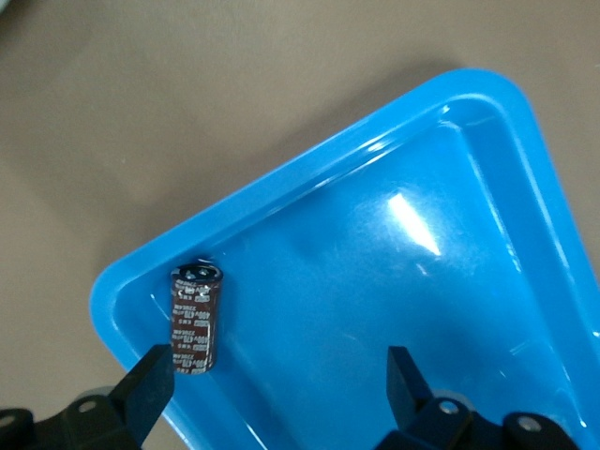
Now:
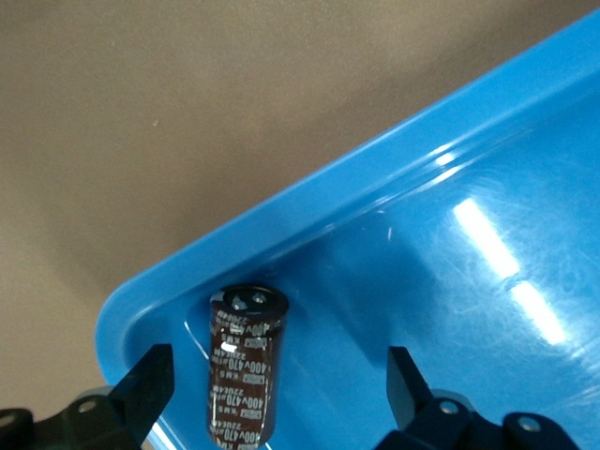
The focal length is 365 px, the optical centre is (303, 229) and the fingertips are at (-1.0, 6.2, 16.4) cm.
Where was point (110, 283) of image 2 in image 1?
[99, 265]
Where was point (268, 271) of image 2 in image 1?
[209, 255]
